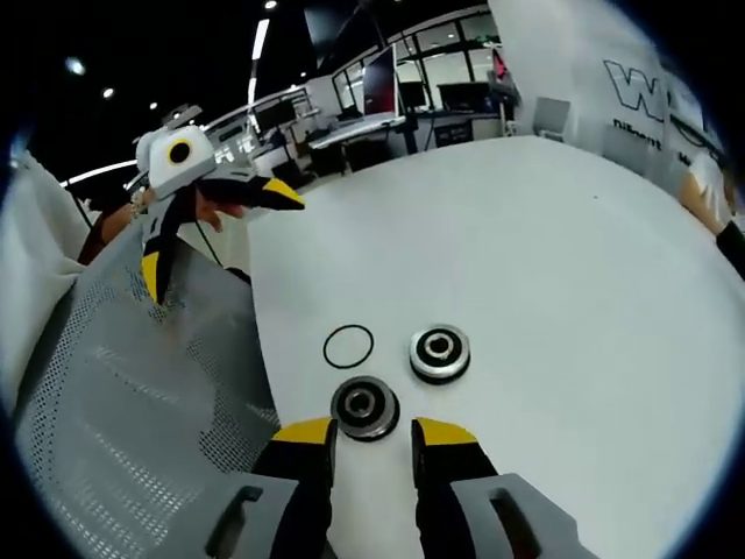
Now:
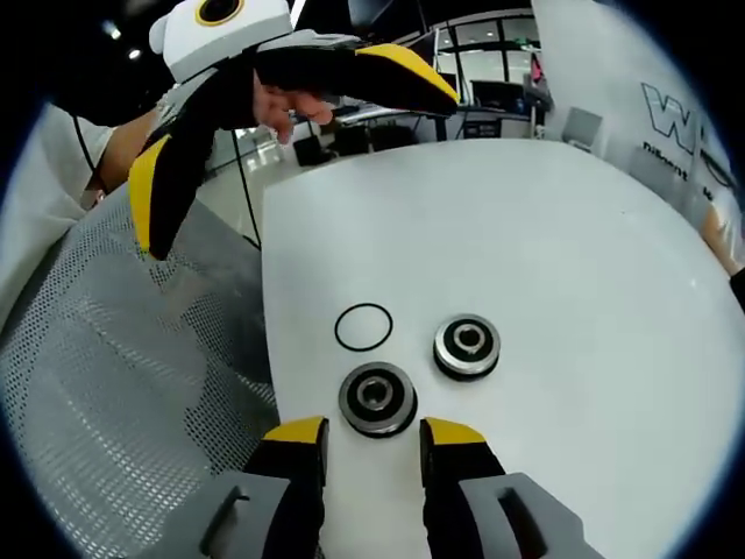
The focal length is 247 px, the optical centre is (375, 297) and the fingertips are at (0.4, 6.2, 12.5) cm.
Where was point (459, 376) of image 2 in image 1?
[434, 381]
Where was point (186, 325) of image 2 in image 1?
[192, 360]
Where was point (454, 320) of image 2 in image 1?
[425, 331]
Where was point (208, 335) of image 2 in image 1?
[213, 367]
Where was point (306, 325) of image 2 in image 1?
[298, 349]
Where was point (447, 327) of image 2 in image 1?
[419, 338]
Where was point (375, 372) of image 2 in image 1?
[359, 384]
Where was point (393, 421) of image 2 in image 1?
[377, 426]
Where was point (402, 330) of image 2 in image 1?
[382, 345]
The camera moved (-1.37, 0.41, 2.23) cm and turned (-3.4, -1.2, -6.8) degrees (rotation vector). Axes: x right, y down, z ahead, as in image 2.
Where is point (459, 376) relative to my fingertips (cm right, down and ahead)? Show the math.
Match in image 1: (434, 381)
Lens distortion: too large to triangulate
Depth: about 13.6 cm
Right of the camera: about 5.0 cm
Down from the camera: about 4.7 cm
From the fingertips = (right, down, depth) - fingertips = (5.0, 4.7, 13.6) - (0.4, 6.2, 12.5) = (4.6, -1.5, 1.1) cm
If I closed now, would that point be between the fingertips? maybe
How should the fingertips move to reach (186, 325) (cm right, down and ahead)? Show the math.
Match in image 1: (192, 360)
Lens distortion: too large to triangulate
Depth: about 15.1 cm
Right of the camera: about -14.7 cm
Down from the camera: about 2.2 cm
From the fingertips = (right, down, depth) - fingertips = (-14.7, 2.2, 15.1) - (0.4, 6.2, 12.5) = (-15.1, -4.0, 2.6) cm
If I closed now, would that point be between the fingertips? no
